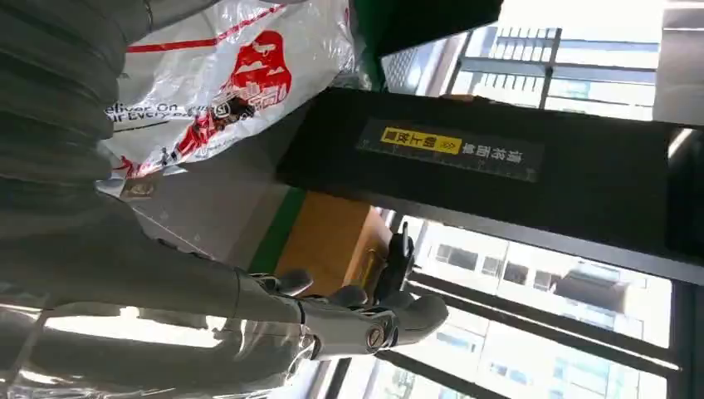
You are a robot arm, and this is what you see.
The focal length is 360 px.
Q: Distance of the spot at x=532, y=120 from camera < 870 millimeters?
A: Yes
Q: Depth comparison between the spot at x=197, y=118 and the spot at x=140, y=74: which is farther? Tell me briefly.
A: The spot at x=197, y=118 is more distant.
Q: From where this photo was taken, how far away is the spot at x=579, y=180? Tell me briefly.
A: 357 millimeters, roughly.
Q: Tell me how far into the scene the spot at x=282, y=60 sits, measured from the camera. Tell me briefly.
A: It's roughly 317 millimeters from the lens.
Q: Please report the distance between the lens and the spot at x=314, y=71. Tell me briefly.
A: Roughly 368 millimeters.
